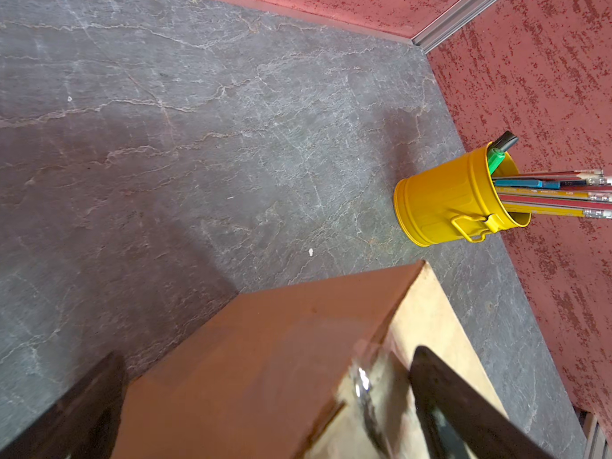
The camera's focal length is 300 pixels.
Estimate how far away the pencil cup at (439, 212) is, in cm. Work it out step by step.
Real size ≈ 11.1 cm
Opposite edges: (402, 228), (495, 190)
Apparent size = √((495 - 402)² + (228 - 190)²) = 100 px
Depth = focal length · real size / apparent size = 300 · 11.1 / 100 = 33.3 cm
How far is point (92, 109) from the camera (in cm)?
23.0
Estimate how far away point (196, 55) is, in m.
0.299
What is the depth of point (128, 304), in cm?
20.6
